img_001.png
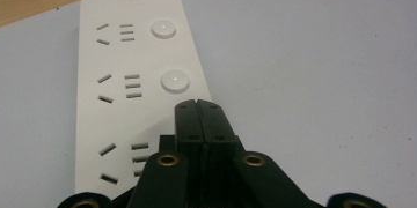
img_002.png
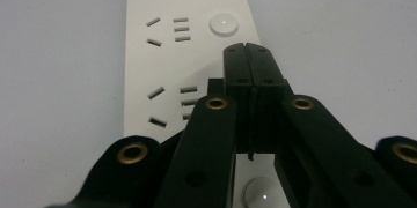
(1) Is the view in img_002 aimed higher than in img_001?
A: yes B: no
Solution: B
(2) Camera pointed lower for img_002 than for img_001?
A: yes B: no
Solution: A
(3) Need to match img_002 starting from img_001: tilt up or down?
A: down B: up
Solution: A
